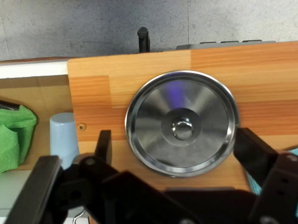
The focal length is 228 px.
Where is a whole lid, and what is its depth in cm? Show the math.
Location: (154, 130)
Endpoints: (126, 131), (238, 116)
Size in the image = √((238 − 126)² + (131 − 116)²) = 113 px
Physical size ≈ 9.7 cm
Distance from the camera = focal length × physical size ÷ size in the image = 228 × 9.7 ÷ 113 = 19.6 cm
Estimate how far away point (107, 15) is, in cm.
74.0
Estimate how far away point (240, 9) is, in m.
0.69
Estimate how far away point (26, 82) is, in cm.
28.9
